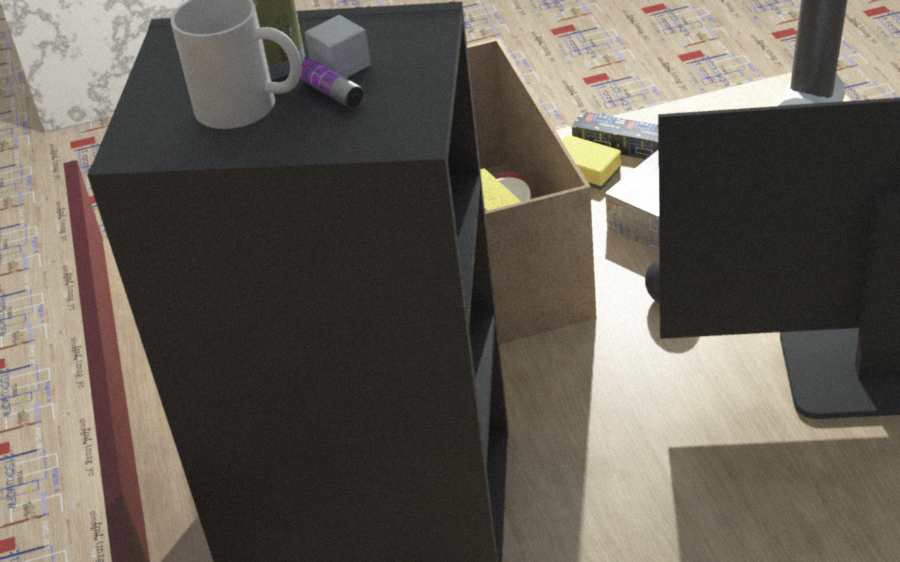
the mug at (229,61) z-depth = 1.3m.
the battery at (331,83) or the spot at (498,297) farther away = The spot at (498,297).
the spot at (819,393)–the mug at (229,61) distance = 0.9m.
the sponge at (594,160) camera distance = 2.2m.
